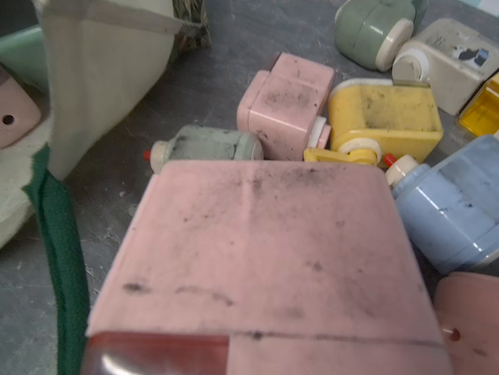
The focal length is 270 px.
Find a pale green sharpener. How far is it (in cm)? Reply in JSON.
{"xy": [378, 18], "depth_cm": 28.4}
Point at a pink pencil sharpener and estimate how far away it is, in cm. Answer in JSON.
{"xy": [287, 92], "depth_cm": 22.8}
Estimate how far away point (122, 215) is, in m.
0.232
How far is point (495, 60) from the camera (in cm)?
26.5
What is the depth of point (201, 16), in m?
0.302
